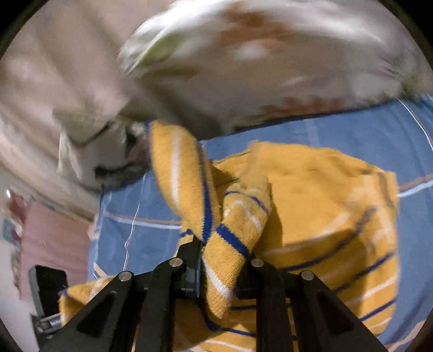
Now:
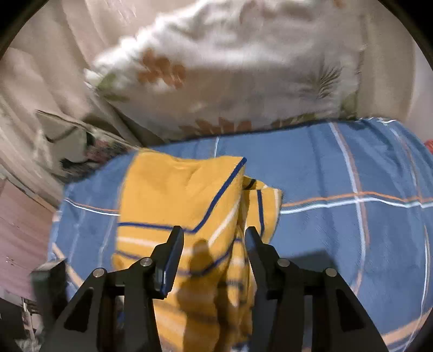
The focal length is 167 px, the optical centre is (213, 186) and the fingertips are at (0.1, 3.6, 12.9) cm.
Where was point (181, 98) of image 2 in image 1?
[275, 69]
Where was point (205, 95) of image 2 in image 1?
[305, 66]
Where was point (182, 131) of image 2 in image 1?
[263, 112]
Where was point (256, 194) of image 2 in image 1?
[376, 178]
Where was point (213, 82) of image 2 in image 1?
[317, 51]
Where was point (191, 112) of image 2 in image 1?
[283, 87]
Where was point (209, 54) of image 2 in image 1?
[315, 18]
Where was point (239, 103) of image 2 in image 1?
[334, 78]
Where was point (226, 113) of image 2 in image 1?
[320, 90]
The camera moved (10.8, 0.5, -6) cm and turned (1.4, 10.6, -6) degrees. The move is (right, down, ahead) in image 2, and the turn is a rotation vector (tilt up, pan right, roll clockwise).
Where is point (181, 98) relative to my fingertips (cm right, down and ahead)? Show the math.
In image 1: (275, 69)
Lens distortion: too large to triangulate
Depth ~ 23.1 cm
Right of the camera ~ -5.0 cm
Down from the camera ~ -13.6 cm
Offset = (right, down, depth) - fingertips = (-5.0, -13.6, 23.1) - (0.1, 3.6, 12.9) = (-5.1, -17.2, 10.2) cm
Between the fingers? no
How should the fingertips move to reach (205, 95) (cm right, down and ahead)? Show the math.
In image 1: (305, 66)
Lens distortion: too large to triangulate
Depth ~ 22.1 cm
Right of the camera ~ -1.2 cm
Down from the camera ~ -13.4 cm
Offset = (right, down, depth) - fingertips = (-1.2, -13.4, 22.1) - (0.1, 3.6, 12.9) = (-1.3, -17.0, 9.2) cm
Between the fingers? no
